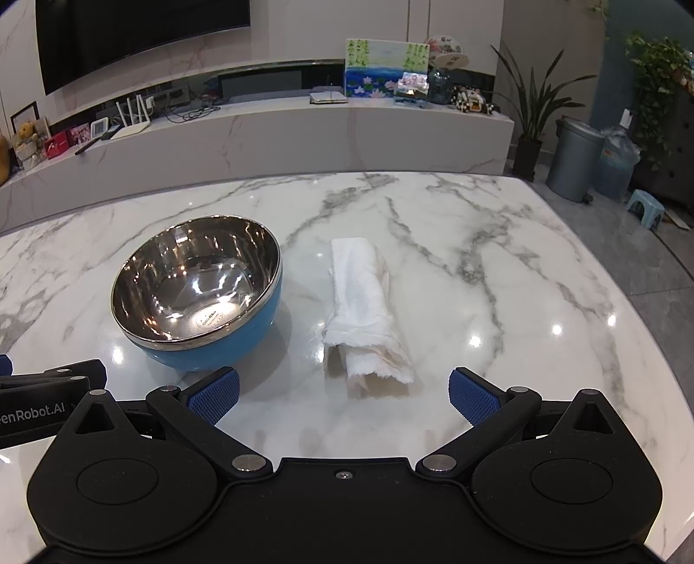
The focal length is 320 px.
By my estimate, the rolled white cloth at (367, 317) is 236 millimeters from the camera.
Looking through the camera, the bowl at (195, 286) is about 246 millimeters away.
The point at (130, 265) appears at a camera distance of 214 millimeters.
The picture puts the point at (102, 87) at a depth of 1078 millimeters.
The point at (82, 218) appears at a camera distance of 414 millimeters.
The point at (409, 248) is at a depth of 344 millimeters.
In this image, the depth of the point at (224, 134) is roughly 1211 millimeters.
